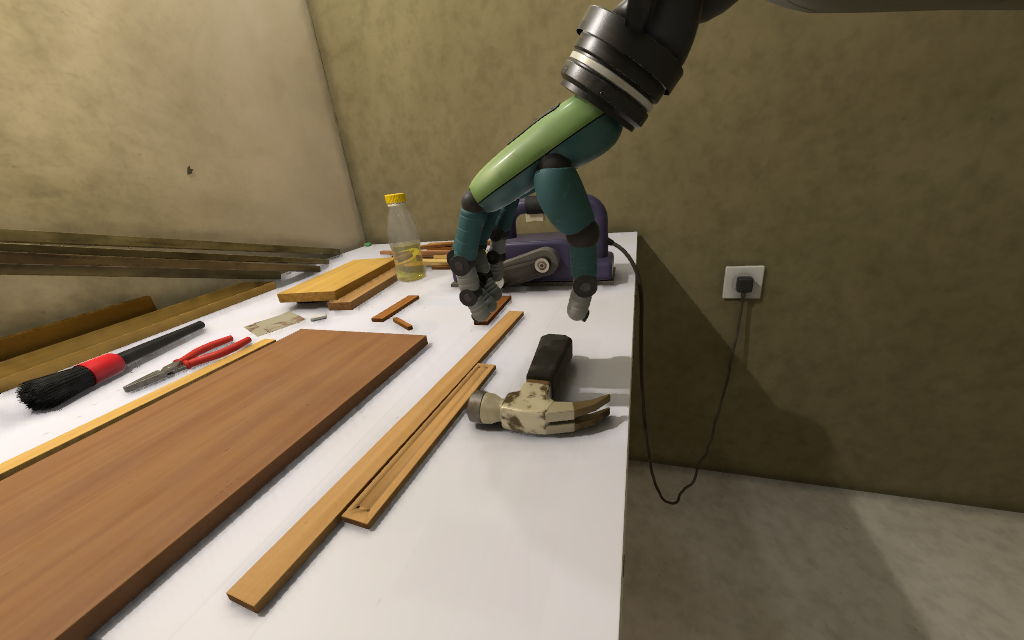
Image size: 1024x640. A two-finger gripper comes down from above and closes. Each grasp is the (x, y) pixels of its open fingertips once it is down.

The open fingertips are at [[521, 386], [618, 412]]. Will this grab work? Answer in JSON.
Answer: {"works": true}

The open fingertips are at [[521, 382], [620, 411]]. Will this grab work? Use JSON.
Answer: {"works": true}

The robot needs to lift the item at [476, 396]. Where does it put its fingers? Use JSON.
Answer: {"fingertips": [[513, 365], [589, 387]]}

